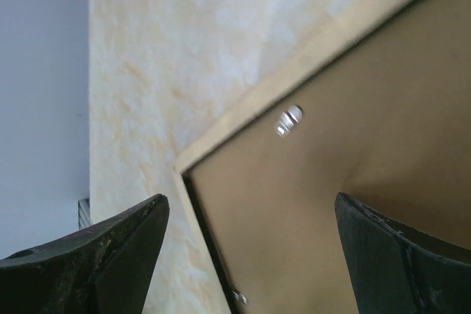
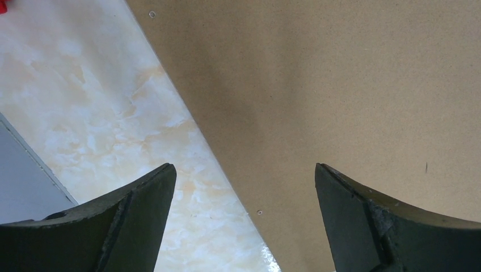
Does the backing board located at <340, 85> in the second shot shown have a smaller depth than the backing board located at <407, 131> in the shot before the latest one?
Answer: no
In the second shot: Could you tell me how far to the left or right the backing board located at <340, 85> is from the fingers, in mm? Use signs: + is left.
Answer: -75
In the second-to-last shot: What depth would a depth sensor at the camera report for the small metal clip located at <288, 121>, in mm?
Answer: 177
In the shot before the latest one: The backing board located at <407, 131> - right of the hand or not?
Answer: yes
